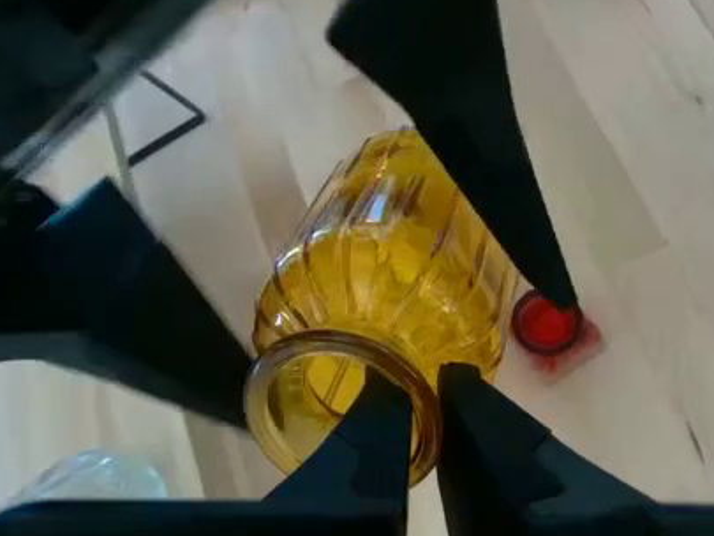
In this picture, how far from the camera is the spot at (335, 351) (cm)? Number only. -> 10.2
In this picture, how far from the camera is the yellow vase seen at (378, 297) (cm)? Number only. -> 11.0
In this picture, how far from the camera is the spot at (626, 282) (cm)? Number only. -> 39.2
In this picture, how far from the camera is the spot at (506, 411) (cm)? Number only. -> 8.1
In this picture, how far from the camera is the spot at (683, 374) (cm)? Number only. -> 36.8
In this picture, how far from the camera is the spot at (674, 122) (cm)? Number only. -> 40.2
